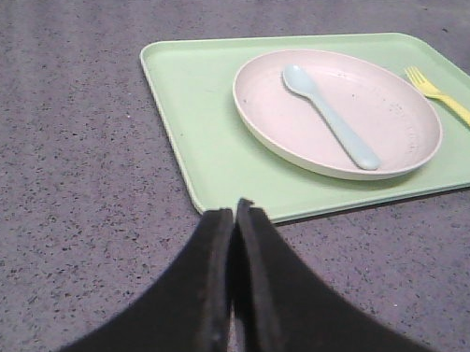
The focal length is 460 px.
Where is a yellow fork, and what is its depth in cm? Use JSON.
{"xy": [465, 114], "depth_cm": 48.4}
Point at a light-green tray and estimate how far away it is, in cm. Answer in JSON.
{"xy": [206, 125], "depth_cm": 42.1}
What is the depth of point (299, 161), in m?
0.368
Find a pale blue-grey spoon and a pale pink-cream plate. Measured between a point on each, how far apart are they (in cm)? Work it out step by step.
Pale blue-grey spoon: pixel (332, 116), depth ≈ 44.1 cm
Pale pink-cream plate: pixel (402, 119), depth ≈ 46.0 cm
Gap in the image plane ≈ 7.4 cm
Depth gap = 46.0 - 44.1 = 1.9 cm
Straight-line distance = √(gap in the image plane² + depth gap²) = √(7.4² + 1.9²) = 7.6 cm
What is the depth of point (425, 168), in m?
0.417
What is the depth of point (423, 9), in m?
0.741
